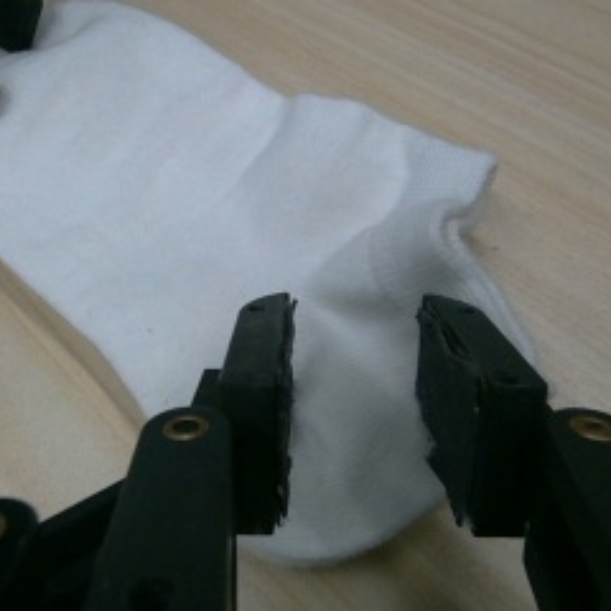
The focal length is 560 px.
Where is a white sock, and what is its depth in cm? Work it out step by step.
Position in the image: (171, 192)
Opposite edges: (104, 353), (370, 112)
Size in pixels = √((370 - 104)² + (353 - 112)²) = 359 px
True size ≈ 8.2 cm
Distance = focal length × true size / size in pixels = 560 × 8.2 / 359 = 12.8 cm
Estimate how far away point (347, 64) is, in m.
0.162
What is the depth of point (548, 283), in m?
0.123
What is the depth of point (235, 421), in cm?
7.1
